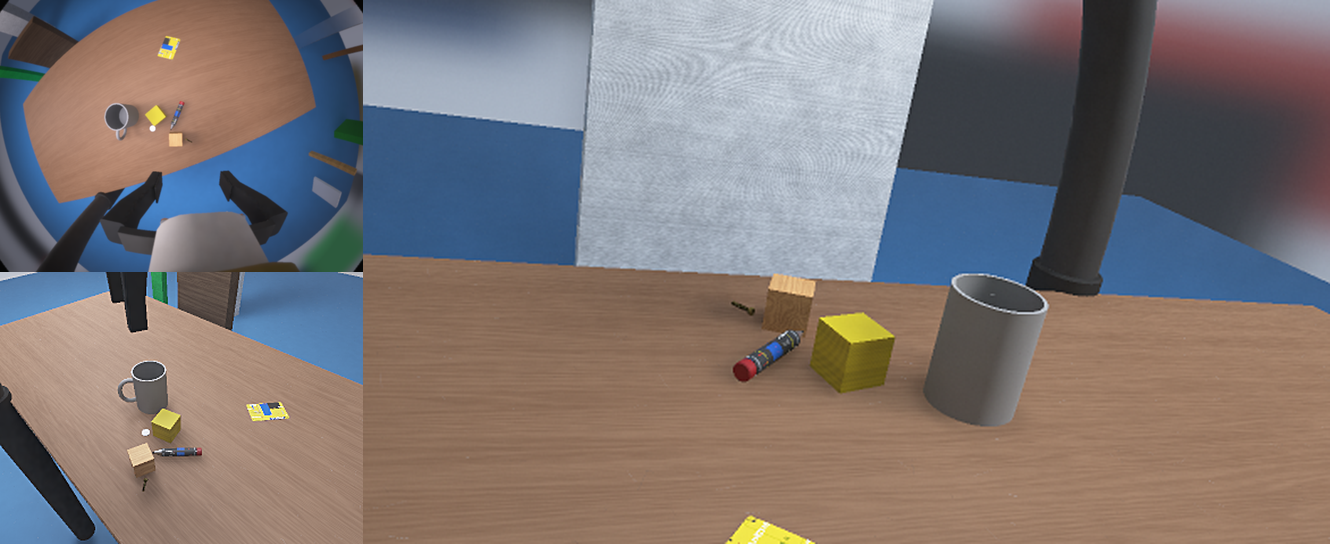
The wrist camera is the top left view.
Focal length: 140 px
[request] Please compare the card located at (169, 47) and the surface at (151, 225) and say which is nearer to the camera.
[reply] The card located at (169, 47).
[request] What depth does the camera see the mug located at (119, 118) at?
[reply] The camera is 43.3 centimetres from the mug located at (119, 118).
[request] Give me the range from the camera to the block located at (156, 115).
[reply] About 39.3 centimetres.
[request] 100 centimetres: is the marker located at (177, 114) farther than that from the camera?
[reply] no
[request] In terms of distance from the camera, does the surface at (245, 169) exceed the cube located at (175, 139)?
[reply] yes
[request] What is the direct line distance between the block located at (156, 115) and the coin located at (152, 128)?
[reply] Best guess: 6.5 centimetres.
